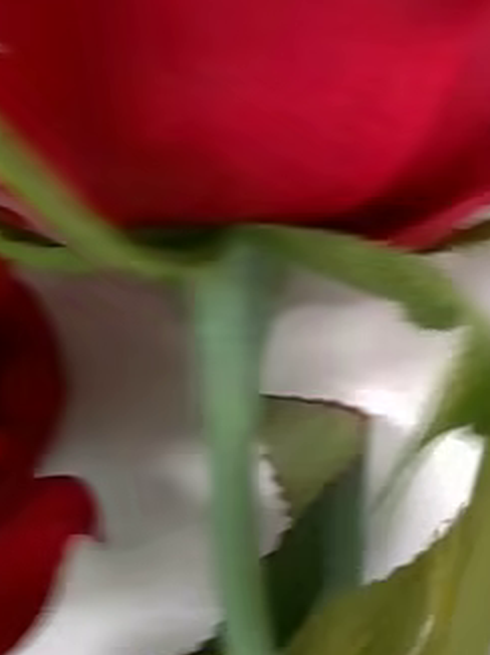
1. Looking at this photo, what's the depth of the surface at (x=187, y=340) in centimetres? Tell me briefly.
Maybe 11.9 centimeters.
2. please estimate depth for the surface at (x=430, y=332)
Measure in centimetres. Tell me briefly.
It's roughly 10.9 centimeters from the lens.
3. Check whether the distance from the camera to the surface at (x=430, y=497) exceeds 20 centimeters. Reply YES or NO.
NO
4. What distance is the surface at (x=390, y=539) from the camera at in centimetres? Tell me briefly.
The camera is 11.6 centimeters from the surface at (x=390, y=539).
5. I'd like the distance from the camera to the surface at (x=306, y=308). Measure in centimetres. Tell me briefly.
I'd say 11.4 centimeters.
6. how far is it the surface at (x=199, y=493) to the surface at (x=215, y=635)
Measure in centimetres. Tell me briefly.
Best guess: 2.3 centimeters.
7. I'm wondering how far the surface at (x=390, y=539) is from the surface at (x=430, y=332). Measure in centimetres. Tell me briefly.
~3.2 centimeters
